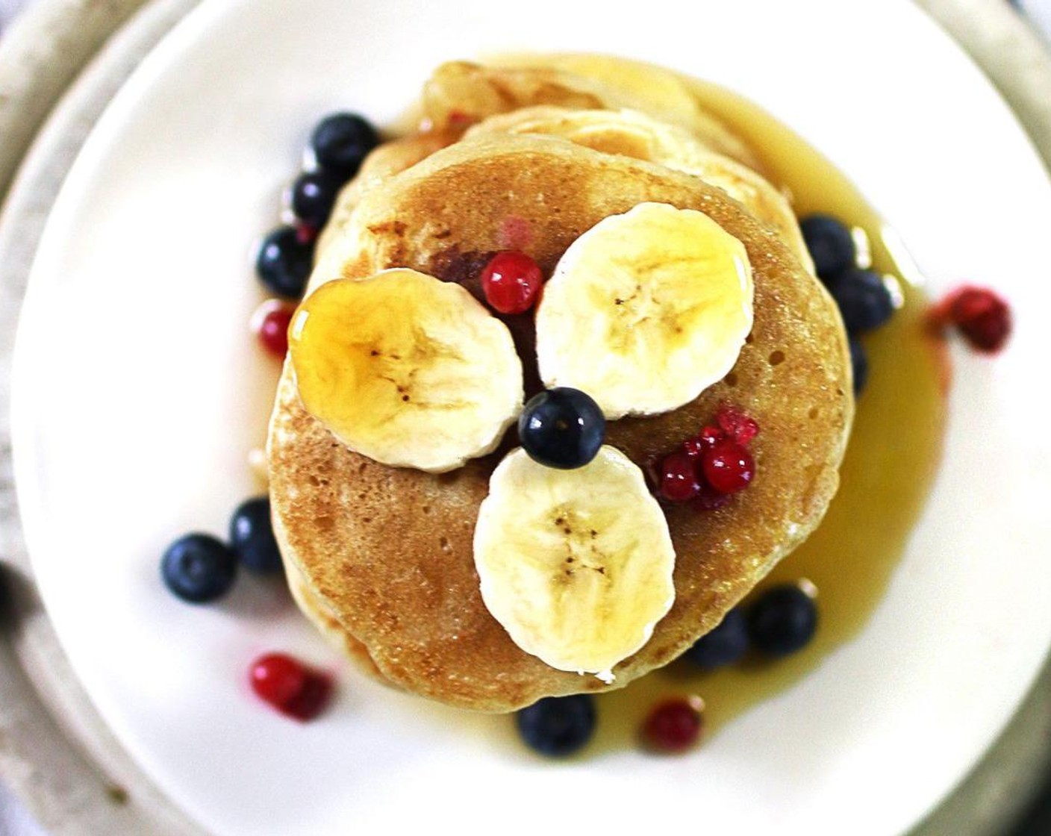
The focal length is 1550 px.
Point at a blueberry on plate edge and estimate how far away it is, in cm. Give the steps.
Pixel: (557, 723)
Edge pixels: (518, 733), (594, 716)
Apparent size = √((594 − 518)² + (733 − 716)²) = 78 px
Real size ≈ 1.5 cm
Distance from the camera = focal length × real size / apparent size = 1550 × 1.5 / 78 = 29.8 cm
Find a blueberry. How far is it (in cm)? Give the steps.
Pixel: (561, 428)
Edge pixels: (518, 424), (604, 432)
Apparent size = √((604 − 518)² + (432 − 424)²) = 86 px
Real size ≈ 1.3 cm
Distance from the camera = focal length × real size / apparent size = 1550 × 1.3 / 86 = 23.4 cm
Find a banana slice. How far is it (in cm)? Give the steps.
Pixel: (575, 560)
Edge pixels: (520, 448), (610, 679)
Apparent size = √((610 − 520)² + (679 − 448)²) = 248 px
Real size ≈ 3.8 cm
Distance from the camera = focal length × real size / apparent size = 1550 × 3.8 / 248 = 23.8 cm
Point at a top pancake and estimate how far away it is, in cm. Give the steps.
Pixel: (429, 519)
Edge pixels: (324, 607), (782, 241)
Apparent size = √((782 − 324)² + (607 − 241)²) = 586 px
Real size ≈ 9.8 cm
Distance from the camera = focal length × real size / apparent size = 1550 × 9.8 / 586 = 25.9 cm
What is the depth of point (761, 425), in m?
0.258
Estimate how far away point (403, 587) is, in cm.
25.8
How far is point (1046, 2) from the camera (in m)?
0.315
